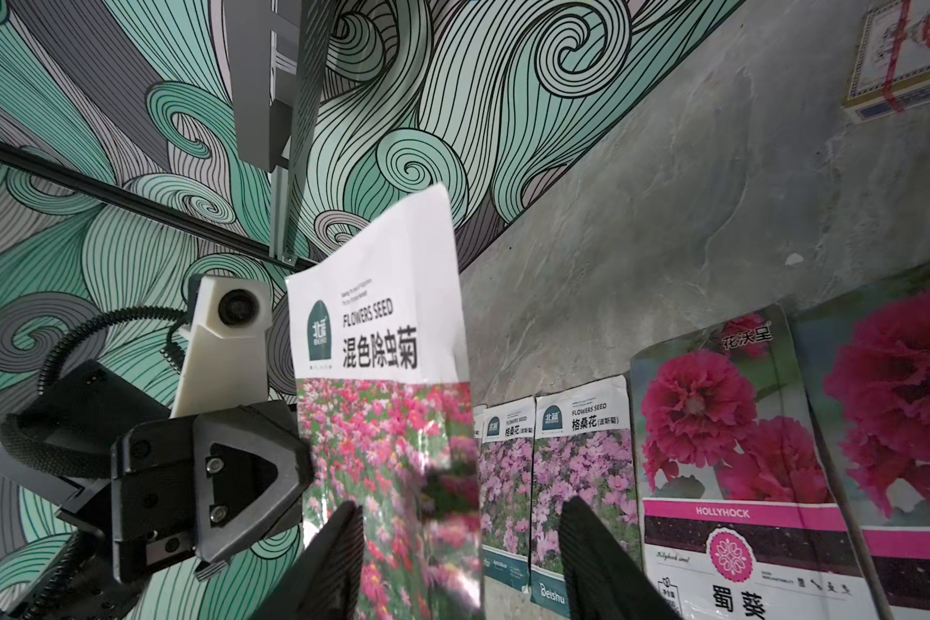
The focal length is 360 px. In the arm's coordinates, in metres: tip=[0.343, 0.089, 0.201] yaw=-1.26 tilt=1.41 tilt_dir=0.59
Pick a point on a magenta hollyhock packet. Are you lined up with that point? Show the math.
Magenta hollyhock packet: pixel (751, 563)
Going straight down, the gripper lands at: (454, 517)
Gap right in the picture ≈ -0.023 m (measured parallel to the ground, though from here the point appears right of the landing spot)
Gap up in the picture ≈ 0.018 m (measured parallel to the ground, though from here the point appears below the landing spot)
Picture right, in the arm's axes = (cos(yaw), sin(yaw)) = (cos(-1.26), sin(-1.26)) = (0.306, -0.952)
Picture up, in the arm's axes = (-sin(yaw), cos(yaw)) = (0.952, 0.306)
Move = gap right × picture right + gap up × picture up = -0.023 × (0.306, -0.952) + 0.018 × (0.952, 0.306) = (0.010, 0.027) m
Target = tip + move = (0.343, 0.089) + (0.010, 0.027) = (0.353, 0.116) m
Length of the move = √(0.010² + 0.027²) = 0.029 m
Lined up (within 0.02 m)? 0.029 ≥ 0.02, so no
